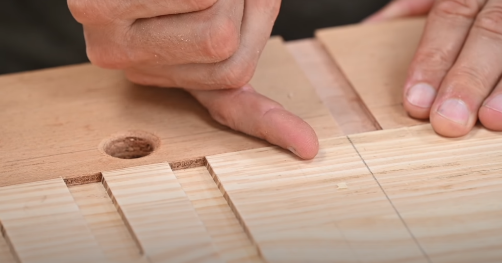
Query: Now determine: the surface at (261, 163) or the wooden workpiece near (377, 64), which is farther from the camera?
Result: the wooden workpiece near (377, 64)
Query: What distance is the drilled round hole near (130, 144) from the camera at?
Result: 0.370 m
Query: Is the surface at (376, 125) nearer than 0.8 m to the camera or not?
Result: yep
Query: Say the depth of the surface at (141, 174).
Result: 0.334 m
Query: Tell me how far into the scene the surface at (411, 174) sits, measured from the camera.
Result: 0.336 m
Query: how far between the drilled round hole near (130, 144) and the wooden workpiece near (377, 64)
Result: 0.136 m
